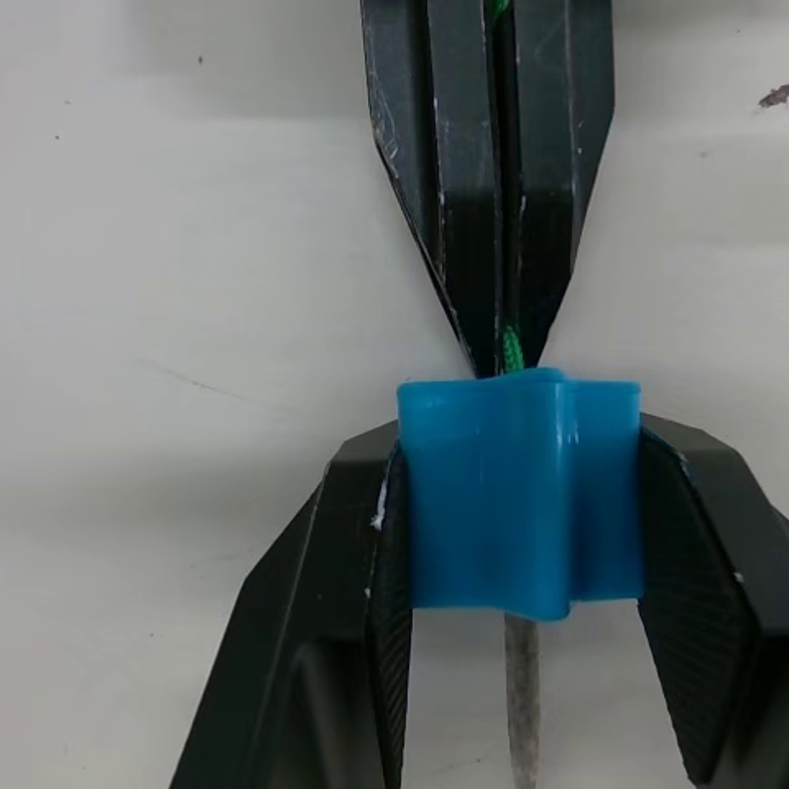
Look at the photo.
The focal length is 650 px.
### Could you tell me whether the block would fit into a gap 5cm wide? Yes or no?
yes

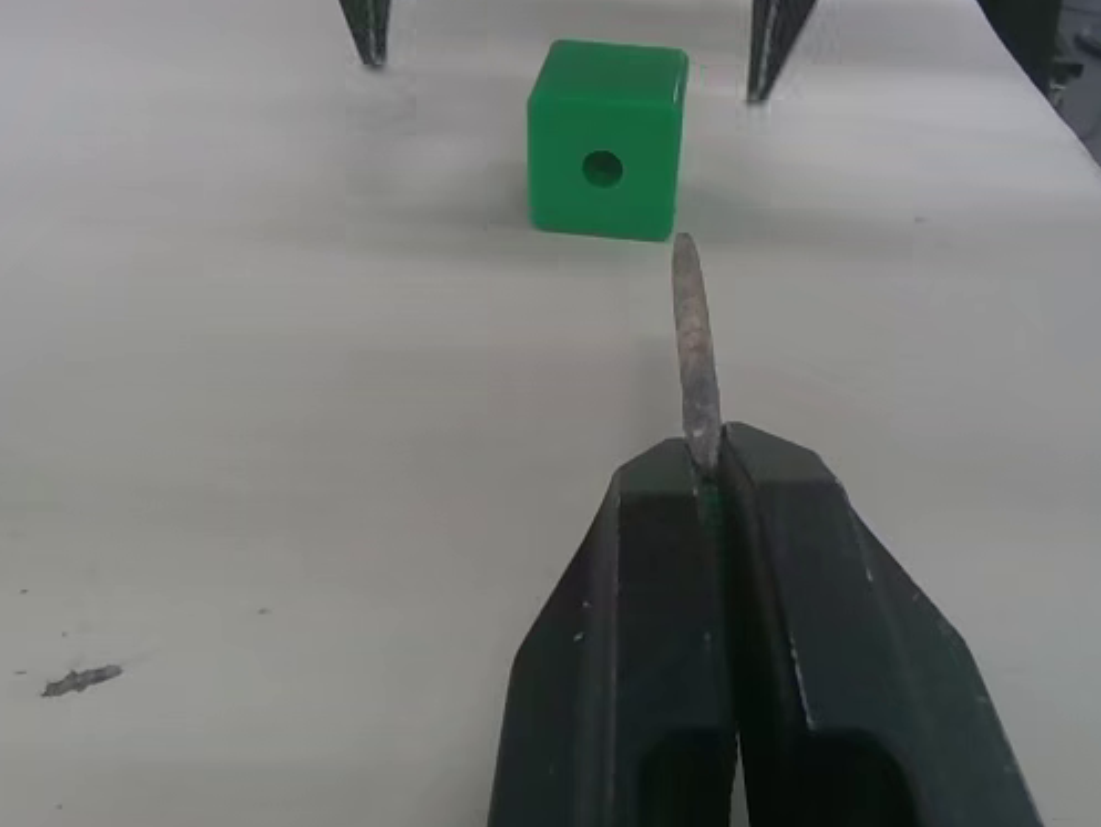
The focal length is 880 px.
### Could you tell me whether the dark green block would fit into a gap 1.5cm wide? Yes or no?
no

